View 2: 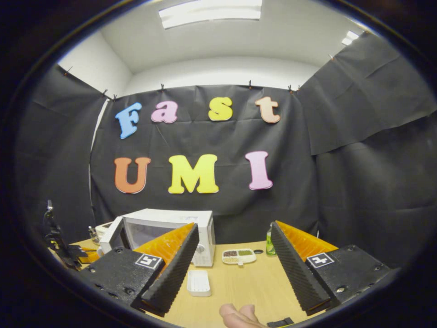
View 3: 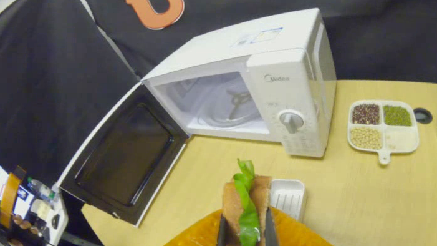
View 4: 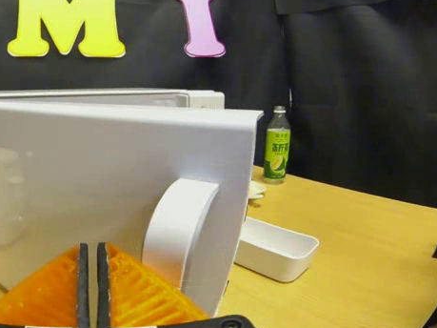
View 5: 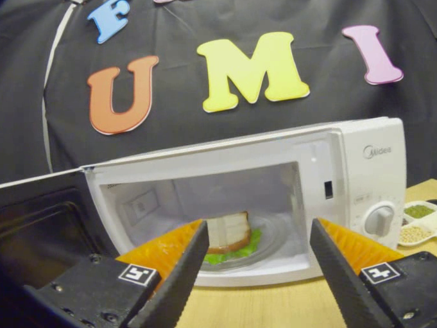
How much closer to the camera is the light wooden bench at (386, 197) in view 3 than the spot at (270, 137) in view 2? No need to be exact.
793mm.

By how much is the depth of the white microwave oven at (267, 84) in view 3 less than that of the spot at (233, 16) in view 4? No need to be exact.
781mm.

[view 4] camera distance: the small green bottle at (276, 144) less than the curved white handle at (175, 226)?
No.

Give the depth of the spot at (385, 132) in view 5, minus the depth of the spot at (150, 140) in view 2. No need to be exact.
-879mm.

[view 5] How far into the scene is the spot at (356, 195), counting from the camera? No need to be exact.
170mm.

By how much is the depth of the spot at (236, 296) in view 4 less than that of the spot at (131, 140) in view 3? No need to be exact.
138mm.

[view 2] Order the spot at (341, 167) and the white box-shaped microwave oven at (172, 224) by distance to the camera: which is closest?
The white box-shaped microwave oven at (172, 224).

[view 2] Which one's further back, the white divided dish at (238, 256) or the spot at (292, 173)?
The spot at (292, 173).

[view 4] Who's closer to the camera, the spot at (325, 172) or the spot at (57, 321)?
The spot at (57, 321).

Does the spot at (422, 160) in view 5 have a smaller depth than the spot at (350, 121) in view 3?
No.

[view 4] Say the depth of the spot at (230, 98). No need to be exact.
1114mm.

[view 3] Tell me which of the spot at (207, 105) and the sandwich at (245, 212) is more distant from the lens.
The spot at (207, 105).

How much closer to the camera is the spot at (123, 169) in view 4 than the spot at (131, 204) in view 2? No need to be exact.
752mm.

